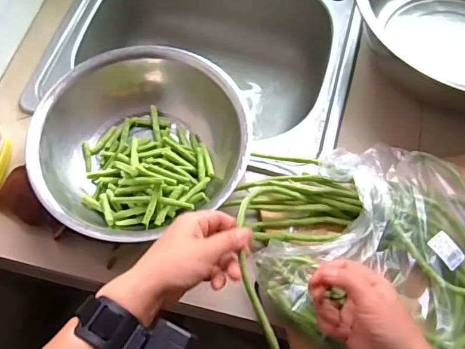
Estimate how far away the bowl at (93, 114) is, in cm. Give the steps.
Edges: (25, 143), (251, 143)
True size ≈ 27.7 cm
Size in pixels = 251 - 25 = 226 px
Focal length ≈ 460 px
Distance = focal length · true size / size in pixels = 460 · 27.7 / 226 = 56.4 cm
